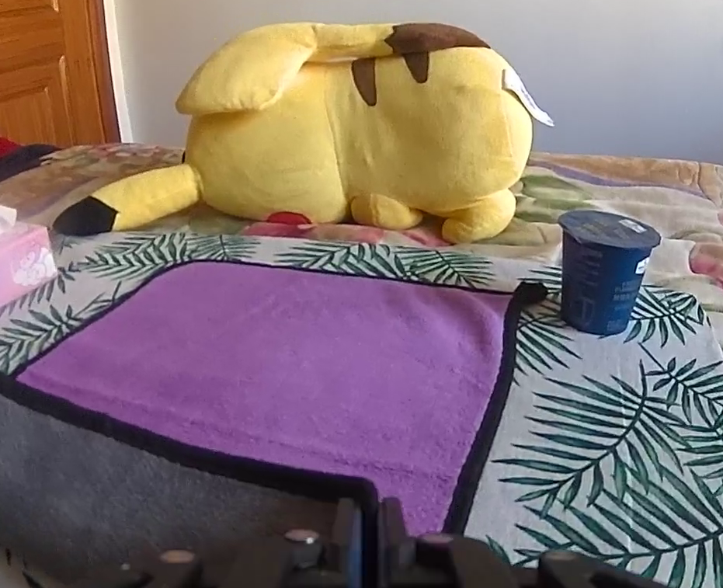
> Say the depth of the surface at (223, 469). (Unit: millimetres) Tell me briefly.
The surface at (223, 469) appears at a camera distance of 156mm.
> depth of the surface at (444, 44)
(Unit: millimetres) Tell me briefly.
Along the camera's viewing axis, the surface at (444, 44) is 535mm out.
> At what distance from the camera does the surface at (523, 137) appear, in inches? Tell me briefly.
From the lens, the surface at (523, 137) is about 20.6in away.
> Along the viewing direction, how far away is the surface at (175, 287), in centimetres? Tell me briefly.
The surface at (175, 287) sits 41.2cm from the camera.
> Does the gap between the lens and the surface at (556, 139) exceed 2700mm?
No.
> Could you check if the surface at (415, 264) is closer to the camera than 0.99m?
Yes.
